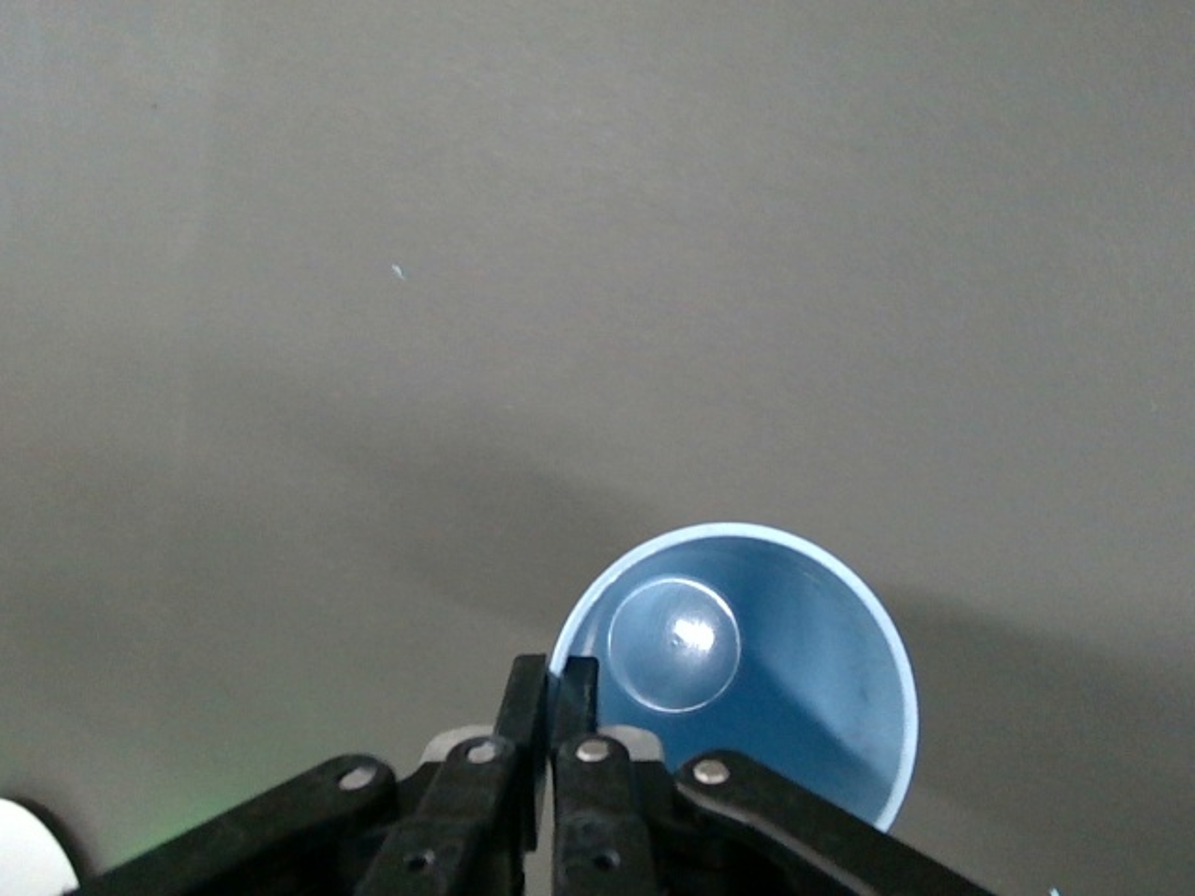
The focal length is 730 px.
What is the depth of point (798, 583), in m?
0.18
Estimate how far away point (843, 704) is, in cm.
17.0
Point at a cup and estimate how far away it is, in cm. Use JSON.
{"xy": [747, 663], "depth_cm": 22.0}
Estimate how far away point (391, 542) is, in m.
0.39
